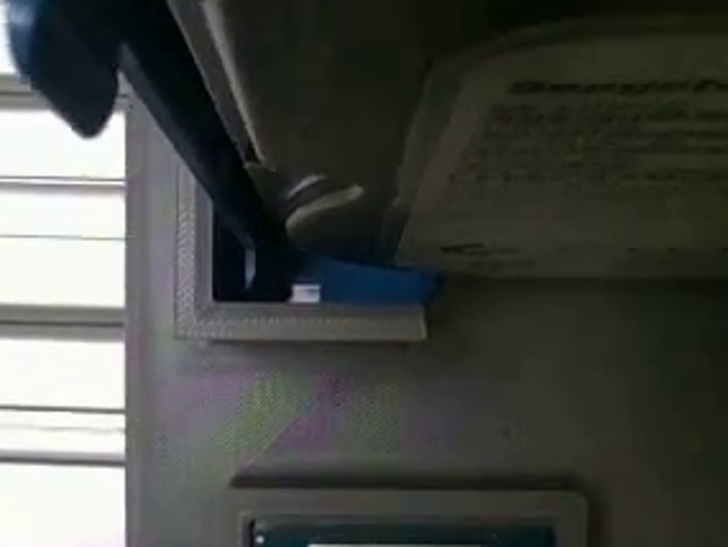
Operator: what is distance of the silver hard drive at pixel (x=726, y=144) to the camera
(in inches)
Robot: Close to 2.8 inches.
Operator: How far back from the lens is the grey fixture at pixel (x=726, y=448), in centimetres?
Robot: 16.8 centimetres.
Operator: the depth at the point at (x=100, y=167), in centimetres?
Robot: I'd estimate 17.6 centimetres.
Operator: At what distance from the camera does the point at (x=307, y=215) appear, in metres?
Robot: The point at (x=307, y=215) sits about 0.102 metres away.
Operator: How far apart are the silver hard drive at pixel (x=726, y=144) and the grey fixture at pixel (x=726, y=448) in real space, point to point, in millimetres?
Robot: Around 109 millimetres.
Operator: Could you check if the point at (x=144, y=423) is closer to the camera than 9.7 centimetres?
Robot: No.
